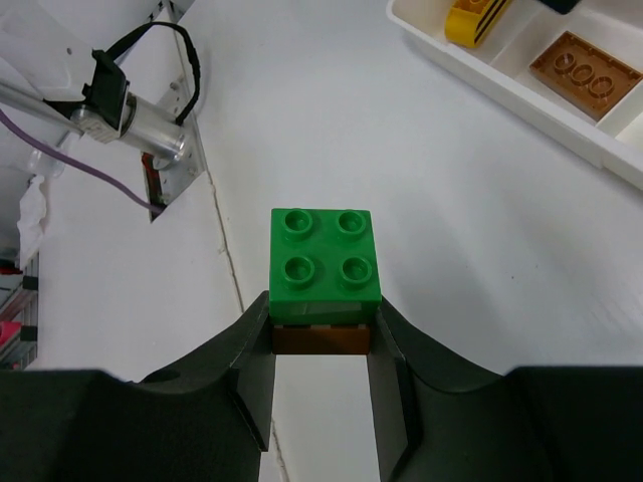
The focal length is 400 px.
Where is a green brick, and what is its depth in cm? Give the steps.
Position in the image: (325, 276)
Edges: (325, 210), (325, 323)
Apparent size = 323 - 210 = 113 px
Actual size: about 3.4 cm
Depth = focal length * actual size / apparent size = 400 * 3.4 / 113 = 12.0 cm
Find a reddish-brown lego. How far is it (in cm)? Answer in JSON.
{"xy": [584, 74], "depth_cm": 26.5}
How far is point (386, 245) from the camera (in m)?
0.34
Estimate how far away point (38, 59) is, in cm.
38.8
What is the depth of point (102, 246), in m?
0.65
